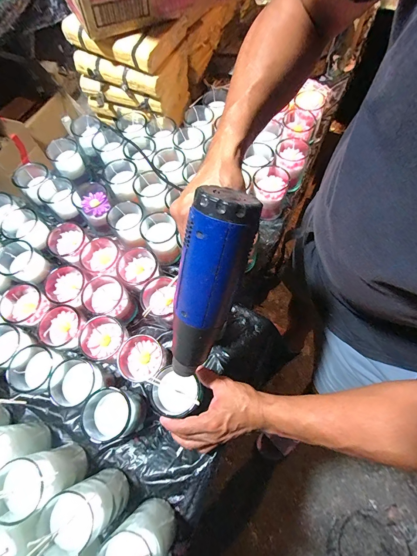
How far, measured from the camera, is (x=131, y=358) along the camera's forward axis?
44.6 centimetres

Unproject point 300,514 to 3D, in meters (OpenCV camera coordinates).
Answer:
(0.324, 0.830, 0.978)

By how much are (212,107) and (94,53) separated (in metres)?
0.270

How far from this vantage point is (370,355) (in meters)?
0.439

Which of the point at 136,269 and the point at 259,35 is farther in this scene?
the point at 136,269

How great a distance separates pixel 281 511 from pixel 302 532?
0.286 ft

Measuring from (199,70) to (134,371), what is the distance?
2.504 feet

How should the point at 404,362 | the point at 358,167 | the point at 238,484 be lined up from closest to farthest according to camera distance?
the point at 358,167 < the point at 404,362 < the point at 238,484

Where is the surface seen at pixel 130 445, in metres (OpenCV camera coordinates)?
(-0.130, 0.277, 0.461)

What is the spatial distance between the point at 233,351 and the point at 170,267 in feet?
0.700

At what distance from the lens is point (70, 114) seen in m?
1.702

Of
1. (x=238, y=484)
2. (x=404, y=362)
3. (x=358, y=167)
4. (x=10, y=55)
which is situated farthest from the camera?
(x=10, y=55)

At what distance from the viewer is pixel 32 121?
4.854 feet

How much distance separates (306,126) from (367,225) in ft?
1.552

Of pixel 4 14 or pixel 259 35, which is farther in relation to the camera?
pixel 4 14

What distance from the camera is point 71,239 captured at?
1.752 ft

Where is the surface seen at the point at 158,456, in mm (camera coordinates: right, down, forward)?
(-82, 290, 453)

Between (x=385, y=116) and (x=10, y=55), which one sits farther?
(x=10, y=55)

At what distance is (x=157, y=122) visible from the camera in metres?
0.655

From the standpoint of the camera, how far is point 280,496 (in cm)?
100.9

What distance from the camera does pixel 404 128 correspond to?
22.8 cm

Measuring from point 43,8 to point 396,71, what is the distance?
1.662 meters

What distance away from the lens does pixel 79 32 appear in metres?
0.572
